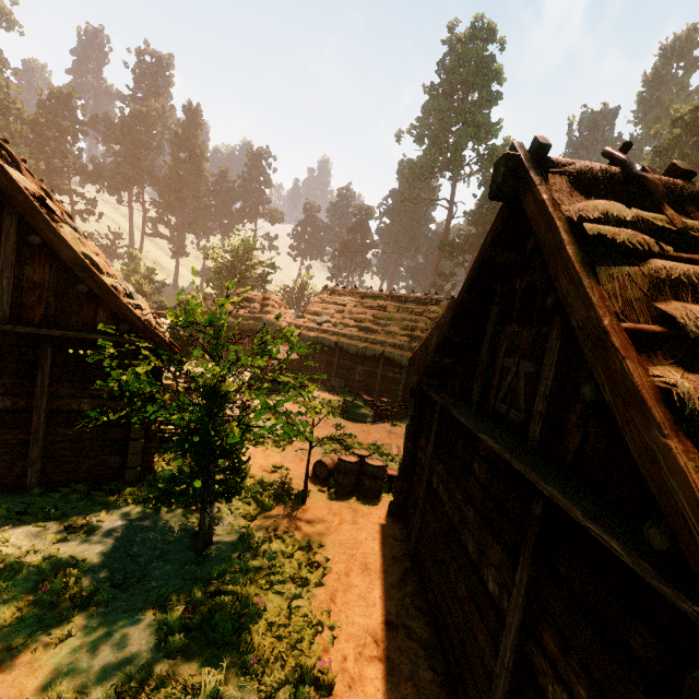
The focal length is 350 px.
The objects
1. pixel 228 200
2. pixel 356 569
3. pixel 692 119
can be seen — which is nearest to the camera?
pixel 356 569

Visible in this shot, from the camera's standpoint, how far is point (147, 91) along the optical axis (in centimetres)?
6394

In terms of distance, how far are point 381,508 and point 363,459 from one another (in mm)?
1559

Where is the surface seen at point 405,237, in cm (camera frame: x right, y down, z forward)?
(1169, -2326, 7262)

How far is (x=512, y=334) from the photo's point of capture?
227 inches

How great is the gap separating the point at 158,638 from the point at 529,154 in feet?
29.1

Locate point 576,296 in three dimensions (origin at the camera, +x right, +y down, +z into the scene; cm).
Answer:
(222, -52, 342)

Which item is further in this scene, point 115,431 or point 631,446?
point 115,431

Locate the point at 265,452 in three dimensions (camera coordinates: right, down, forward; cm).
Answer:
(-295, 364, 1233)

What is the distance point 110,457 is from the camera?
878 centimetres

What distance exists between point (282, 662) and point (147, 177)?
71.6 metres

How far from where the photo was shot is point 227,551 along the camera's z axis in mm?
7344

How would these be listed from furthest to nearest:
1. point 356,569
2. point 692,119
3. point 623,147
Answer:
1. point 692,119
2. point 356,569
3. point 623,147

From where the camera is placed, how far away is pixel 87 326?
8422mm

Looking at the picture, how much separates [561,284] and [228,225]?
72.0 meters

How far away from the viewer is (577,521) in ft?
9.99

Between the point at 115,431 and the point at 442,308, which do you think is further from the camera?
the point at 442,308

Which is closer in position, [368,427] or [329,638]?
[329,638]

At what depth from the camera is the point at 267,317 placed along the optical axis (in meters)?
29.0

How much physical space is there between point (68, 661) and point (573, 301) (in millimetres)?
7617

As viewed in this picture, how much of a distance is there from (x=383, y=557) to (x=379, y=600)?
1.25m

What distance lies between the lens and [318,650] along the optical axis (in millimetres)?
5277

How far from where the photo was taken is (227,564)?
268 inches
